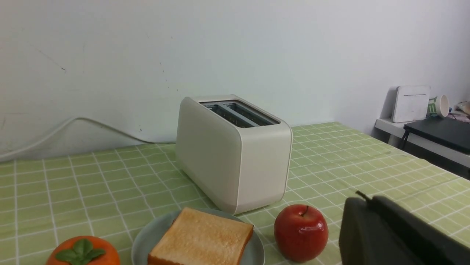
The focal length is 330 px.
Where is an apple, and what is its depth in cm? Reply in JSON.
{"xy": [301, 232], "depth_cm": 47.4}
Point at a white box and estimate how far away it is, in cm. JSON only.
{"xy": [409, 104], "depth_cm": 137.6}
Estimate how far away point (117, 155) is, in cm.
74.8
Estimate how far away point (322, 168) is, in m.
0.835
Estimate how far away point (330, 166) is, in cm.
85.1
